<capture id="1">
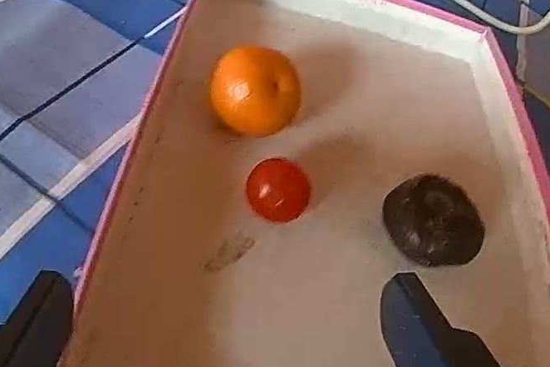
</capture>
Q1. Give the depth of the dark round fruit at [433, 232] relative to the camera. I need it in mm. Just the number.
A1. 188

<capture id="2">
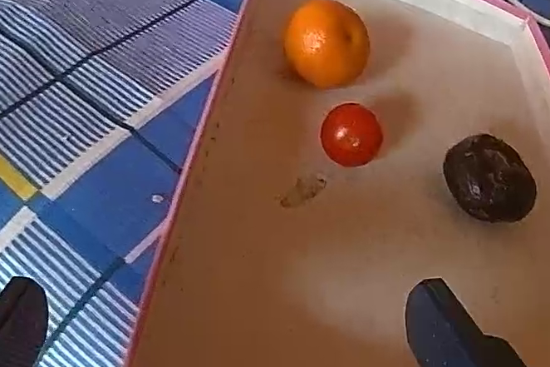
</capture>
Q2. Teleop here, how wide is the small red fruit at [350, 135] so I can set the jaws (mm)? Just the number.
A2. 25

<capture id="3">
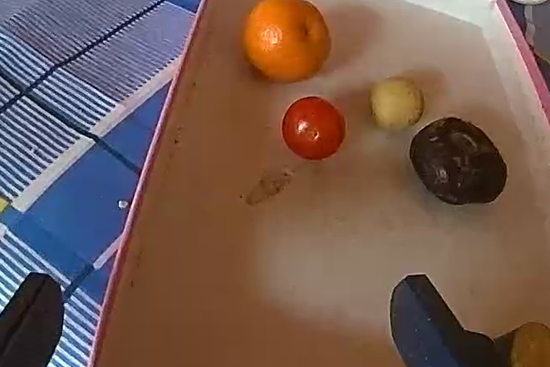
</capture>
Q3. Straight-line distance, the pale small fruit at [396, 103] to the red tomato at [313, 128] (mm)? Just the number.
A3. 49

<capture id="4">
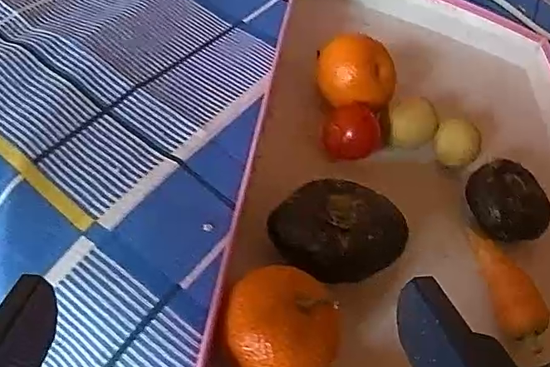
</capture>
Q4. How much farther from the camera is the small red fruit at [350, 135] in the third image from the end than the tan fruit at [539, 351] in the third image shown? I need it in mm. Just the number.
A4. 56

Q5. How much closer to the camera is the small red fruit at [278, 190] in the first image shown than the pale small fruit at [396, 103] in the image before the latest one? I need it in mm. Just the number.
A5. 30

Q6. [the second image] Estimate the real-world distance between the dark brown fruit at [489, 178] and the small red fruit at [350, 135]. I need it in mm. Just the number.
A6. 64

